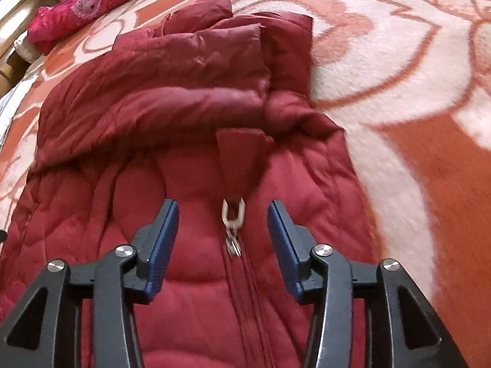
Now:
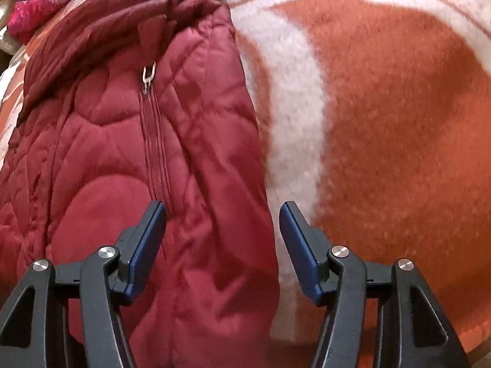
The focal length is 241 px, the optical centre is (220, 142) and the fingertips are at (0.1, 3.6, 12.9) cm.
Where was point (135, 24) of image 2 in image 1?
[211, 127]
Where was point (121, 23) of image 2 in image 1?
[188, 117]
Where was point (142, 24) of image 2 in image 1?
[225, 134]
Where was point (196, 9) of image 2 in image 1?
[298, 120]
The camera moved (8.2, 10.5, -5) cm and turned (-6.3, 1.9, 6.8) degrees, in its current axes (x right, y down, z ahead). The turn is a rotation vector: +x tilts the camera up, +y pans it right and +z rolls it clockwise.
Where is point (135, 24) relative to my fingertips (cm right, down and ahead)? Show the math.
Match in image 1: (211, 127)
Lens distortion: too large to triangulate
Depth ≈ 24.5 cm
Right of the camera ≈ -10.0 cm
Down from the camera ≈ -13.9 cm
Offset = (right, down, depth) - fingertips = (-10.0, -13.9, 24.5) - (0.1, 3.6, 12.9) = (-10.1, -17.5, 11.6) cm
Between the fingers? no
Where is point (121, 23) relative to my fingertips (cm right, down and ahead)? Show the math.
Match in image 1: (188, 117)
Lens distortion: too large to triangulate
Depth ≈ 24.8 cm
Right of the camera ≈ -12.0 cm
Down from the camera ≈ -14.5 cm
Offset = (right, down, depth) - fingertips = (-12.0, -14.5, 24.8) - (0.1, 3.6, 12.9) = (-12.1, -18.1, 11.9) cm
Between the fingers? no
